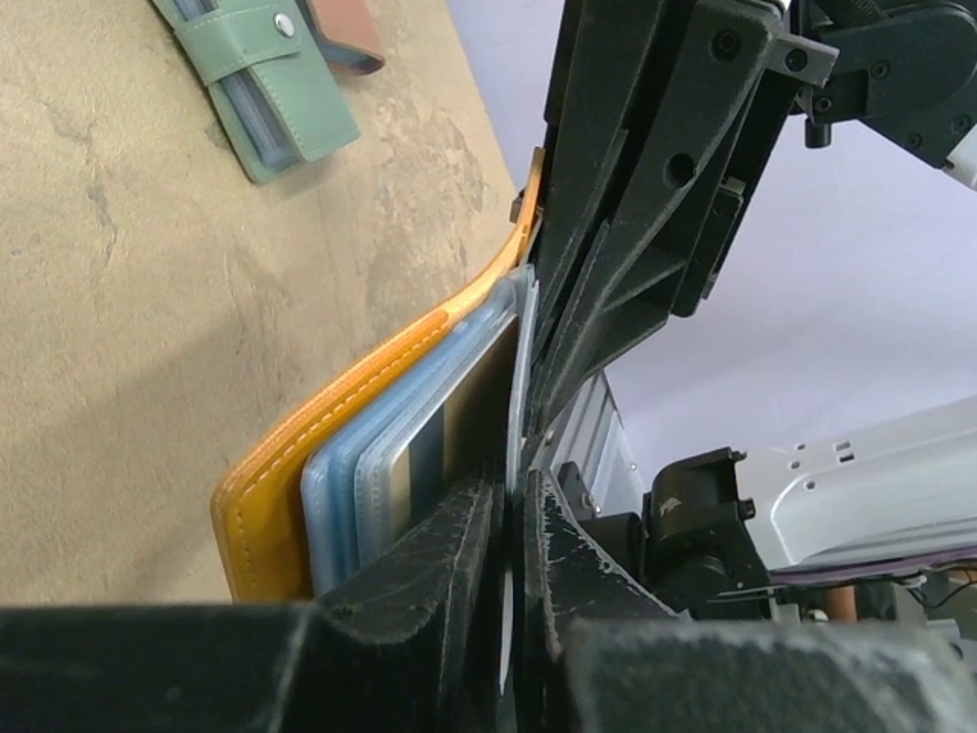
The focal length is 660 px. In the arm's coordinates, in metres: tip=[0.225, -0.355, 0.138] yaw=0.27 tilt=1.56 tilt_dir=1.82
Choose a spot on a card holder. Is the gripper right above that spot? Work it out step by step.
Card holder: at (248, 41)
Going straight down, the gripper lands at: (118, 577)
Error right in the picture: about -0.061 m, after correcting for the viewing angle (in raw pixels, the point is right of the landing spot)
Error up in the picture: about 0.190 m
Picture right, in the arm's axes = (cos(yaw), sin(yaw)) = (cos(0.27), sin(0.27)) = (0.964, 0.267)
Picture up, in the arm's axes = (-sin(yaw), cos(yaw)) = (-0.267, 0.964)
Move = error right * picture right + error up * picture up = -0.061 * (0.964, 0.267) + 0.190 * (-0.267, 0.964) = (-0.110, 0.167) m
Target = tip + move = (0.225, -0.355) + (-0.110, 0.167) = (0.115, -0.188) m
Length of the move = sqrt((-0.110)^2 + 0.167^2) = 0.200 m
Lined up (within 0.02 m)? 0.200 >= 0.02, so no
